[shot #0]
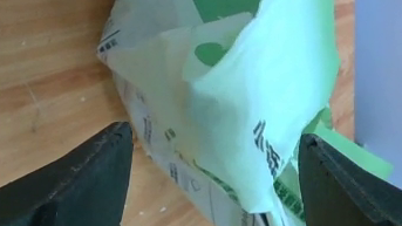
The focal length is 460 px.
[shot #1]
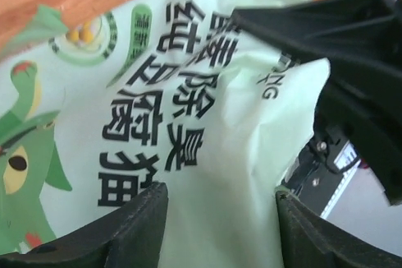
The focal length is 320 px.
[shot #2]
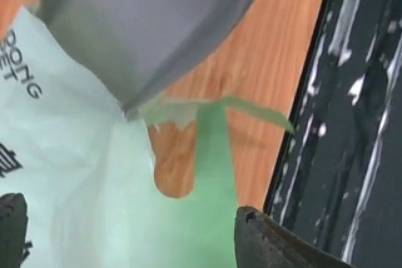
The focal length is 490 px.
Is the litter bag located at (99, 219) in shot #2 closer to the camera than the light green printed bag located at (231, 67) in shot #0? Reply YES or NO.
NO
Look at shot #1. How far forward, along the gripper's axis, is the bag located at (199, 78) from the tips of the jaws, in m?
0.04 m
